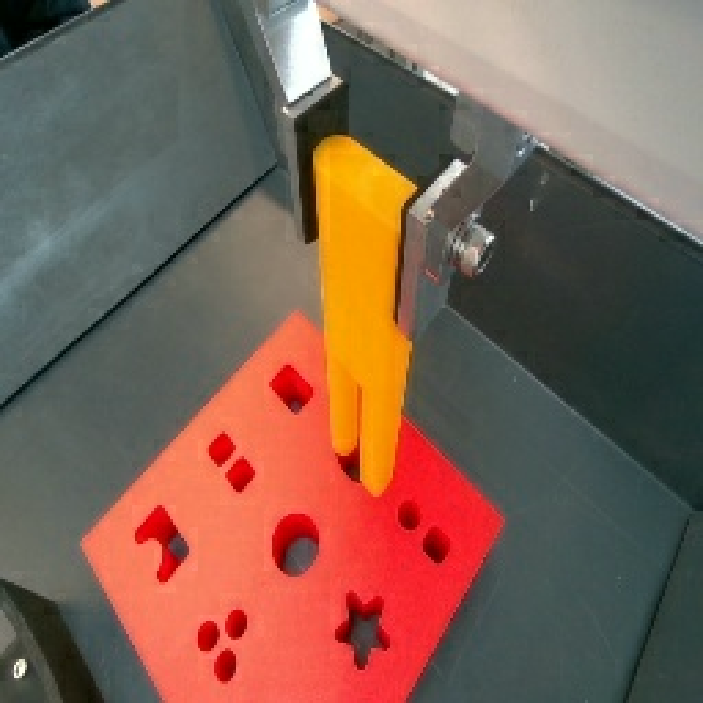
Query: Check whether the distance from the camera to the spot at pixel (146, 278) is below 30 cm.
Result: No
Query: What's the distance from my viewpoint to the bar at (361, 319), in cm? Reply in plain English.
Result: The camera's distance to the bar at (361, 319) comes out to 15.2 cm.
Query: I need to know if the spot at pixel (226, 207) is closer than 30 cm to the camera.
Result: No
